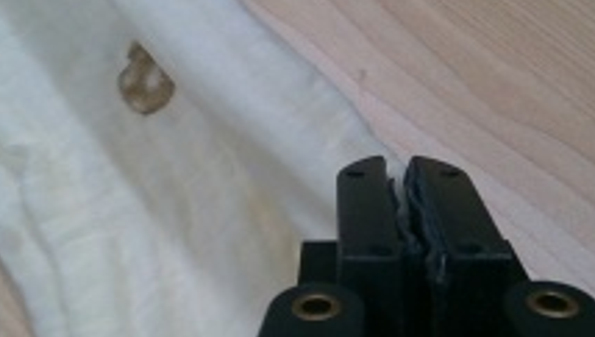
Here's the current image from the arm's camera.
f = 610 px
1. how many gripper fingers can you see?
two fingers
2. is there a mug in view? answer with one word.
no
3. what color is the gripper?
the gripper is black.
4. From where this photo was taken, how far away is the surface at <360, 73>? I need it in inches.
7.2 in
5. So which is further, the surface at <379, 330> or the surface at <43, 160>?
the surface at <43, 160>
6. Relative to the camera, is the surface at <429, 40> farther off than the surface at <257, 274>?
yes
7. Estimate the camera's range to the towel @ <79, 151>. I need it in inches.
6.9 in
